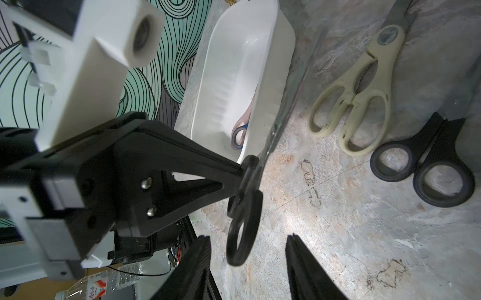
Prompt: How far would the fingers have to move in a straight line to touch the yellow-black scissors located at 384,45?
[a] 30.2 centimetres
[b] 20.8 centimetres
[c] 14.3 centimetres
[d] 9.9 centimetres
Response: b

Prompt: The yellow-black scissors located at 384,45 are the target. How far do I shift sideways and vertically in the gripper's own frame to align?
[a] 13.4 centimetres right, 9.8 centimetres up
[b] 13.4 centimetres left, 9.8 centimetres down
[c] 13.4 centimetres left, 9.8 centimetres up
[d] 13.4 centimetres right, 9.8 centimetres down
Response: a

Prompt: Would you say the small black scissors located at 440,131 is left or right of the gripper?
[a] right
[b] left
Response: a

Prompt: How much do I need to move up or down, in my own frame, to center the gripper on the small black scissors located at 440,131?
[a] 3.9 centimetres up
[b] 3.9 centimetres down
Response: a

